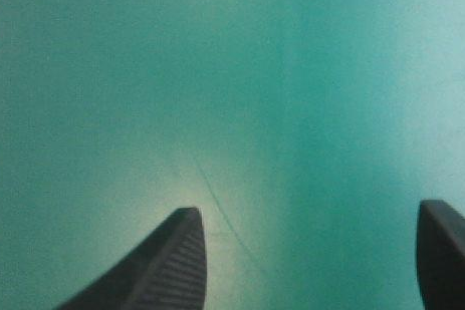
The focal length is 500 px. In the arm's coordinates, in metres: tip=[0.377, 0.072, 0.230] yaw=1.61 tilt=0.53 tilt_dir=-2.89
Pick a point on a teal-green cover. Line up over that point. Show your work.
Teal-green cover: pixel (308, 43)
Spot straight below the gripper: (343, 207)
Gap right in the image ≈ -0.015 m
Gap up in the image ≈ 0.093 m
Image right, in the arm's axes = (cos(yaw), sin(yaw)) = (cos(1.61), sin(1.61)) = (-0.039, 0.999)
Image up, in the arm's axes = (-sin(yaw), cos(yaw)) = (-0.999, -0.039)
Move = gap right × image right + gap up × image up = -0.015 × (-0.039, 0.999) + 0.093 × (-0.999, -0.039) = (-0.092, -0.019) m
New position = tip + move = (0.377, 0.072) + (-0.092, -0.019) = (0.285, 0.053) m
Length of the move = √((-0.092)² + (-0.019)²) = 0.094 m
Already lined up (within 0.02 m)? 0.094 ≥ 0.02, so no
